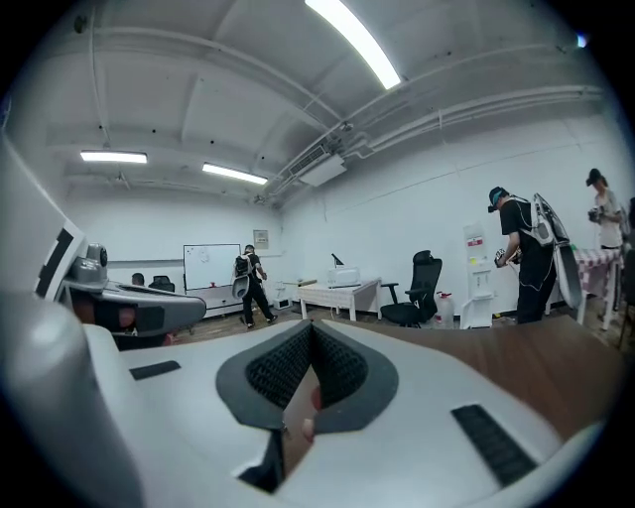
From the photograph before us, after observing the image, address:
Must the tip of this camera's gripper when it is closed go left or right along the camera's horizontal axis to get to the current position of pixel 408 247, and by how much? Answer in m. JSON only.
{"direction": "right", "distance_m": 1.508}

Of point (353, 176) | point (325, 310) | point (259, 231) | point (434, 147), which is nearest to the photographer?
point (434, 147)

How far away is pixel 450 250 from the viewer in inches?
66.30

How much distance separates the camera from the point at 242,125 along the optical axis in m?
1.940

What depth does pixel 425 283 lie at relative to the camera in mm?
1521

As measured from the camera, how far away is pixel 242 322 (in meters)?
2.770

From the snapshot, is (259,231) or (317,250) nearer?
(317,250)

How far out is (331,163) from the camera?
8.116ft

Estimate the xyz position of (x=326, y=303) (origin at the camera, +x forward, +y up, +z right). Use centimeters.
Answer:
(195.1, -74.0, 18.3)

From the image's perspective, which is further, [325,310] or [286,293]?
[286,293]

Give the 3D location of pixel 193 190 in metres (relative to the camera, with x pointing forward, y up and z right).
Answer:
(2.916, 1.388, -2.876)

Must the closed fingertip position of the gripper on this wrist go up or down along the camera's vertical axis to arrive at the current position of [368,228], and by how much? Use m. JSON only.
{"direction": "up", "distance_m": 0.417}

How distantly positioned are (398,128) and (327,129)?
1122 mm

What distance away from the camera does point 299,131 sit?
2296 millimetres

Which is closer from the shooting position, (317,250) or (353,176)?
(353,176)

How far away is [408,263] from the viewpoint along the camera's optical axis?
7.012 feet

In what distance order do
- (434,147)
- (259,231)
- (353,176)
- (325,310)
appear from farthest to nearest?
1. (259,231)
2. (325,310)
3. (353,176)
4. (434,147)

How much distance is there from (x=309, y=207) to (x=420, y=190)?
2.501m

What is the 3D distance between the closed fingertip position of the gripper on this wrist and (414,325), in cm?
209.0

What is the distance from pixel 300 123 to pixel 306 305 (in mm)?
3978

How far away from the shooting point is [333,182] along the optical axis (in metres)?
3.193

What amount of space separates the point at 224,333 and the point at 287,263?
249.5 centimetres

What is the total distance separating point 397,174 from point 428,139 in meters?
0.821

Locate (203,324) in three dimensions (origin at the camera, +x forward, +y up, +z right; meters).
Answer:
(2.573, -1.635, -2.336)

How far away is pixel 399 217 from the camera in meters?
2.234

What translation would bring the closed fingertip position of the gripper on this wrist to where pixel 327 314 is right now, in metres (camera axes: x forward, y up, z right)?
(2.902, -1.336, 0.314)

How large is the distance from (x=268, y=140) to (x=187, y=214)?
2.435m
